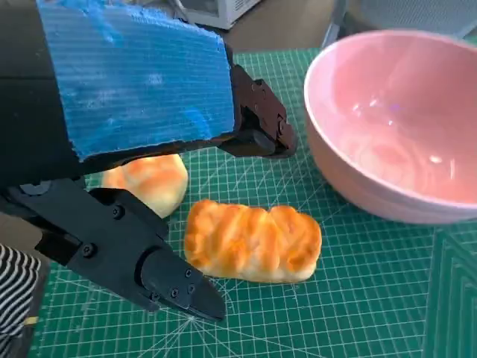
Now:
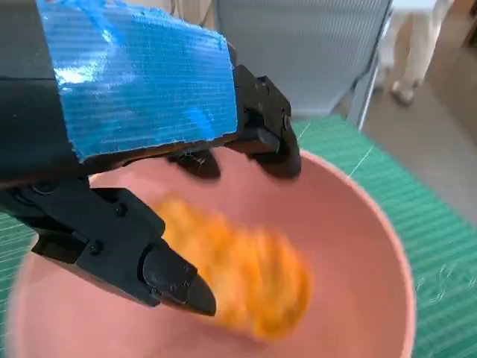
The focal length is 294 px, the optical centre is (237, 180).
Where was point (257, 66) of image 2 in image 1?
out of view
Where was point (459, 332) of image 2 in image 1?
out of view
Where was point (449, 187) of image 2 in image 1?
out of view
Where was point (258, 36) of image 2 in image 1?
out of view
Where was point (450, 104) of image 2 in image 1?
out of view
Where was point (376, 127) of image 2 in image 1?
out of view
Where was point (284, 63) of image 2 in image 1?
out of view
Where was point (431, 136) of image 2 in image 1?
out of view
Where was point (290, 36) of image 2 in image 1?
out of view
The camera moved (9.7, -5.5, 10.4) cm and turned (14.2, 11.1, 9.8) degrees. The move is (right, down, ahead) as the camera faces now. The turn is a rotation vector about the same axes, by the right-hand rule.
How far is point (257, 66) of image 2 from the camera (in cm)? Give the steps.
Same point in image 1: out of view, so can't triangulate
Depth by eye ≈ 80.6 cm
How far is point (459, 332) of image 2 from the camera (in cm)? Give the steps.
Same point in image 1: out of view, so can't triangulate
Depth by eye ≈ 21.5 cm
